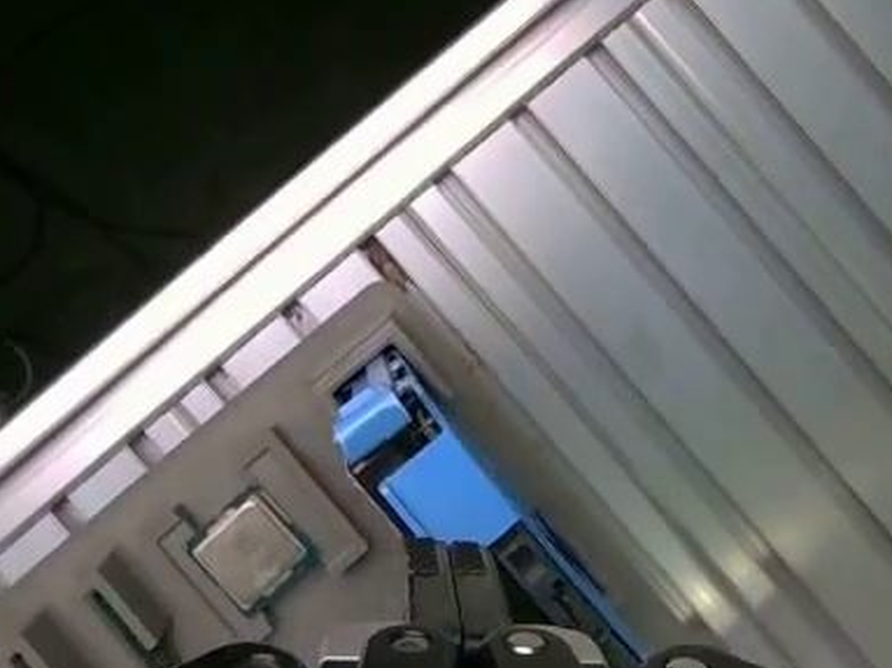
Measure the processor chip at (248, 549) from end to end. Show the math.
True span ≈ 3.5 cm
Opposite edges: (219, 517), (281, 586)
Span in the image = √((281 − 219)² + (586 − 517)²) = 93 px
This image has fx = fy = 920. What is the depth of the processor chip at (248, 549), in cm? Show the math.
Distance from the camera = focal length × true span ÷ span in the image = 920 × 3.5 ÷ 93 = 34.6 cm
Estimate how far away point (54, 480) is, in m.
0.36
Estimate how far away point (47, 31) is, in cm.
119.4
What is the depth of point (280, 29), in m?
1.20
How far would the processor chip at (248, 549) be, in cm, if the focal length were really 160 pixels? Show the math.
Distance from the camera = focal length × true span ÷ span in the image = 160 × 3.5 ÷ 93 = 6.0 cm
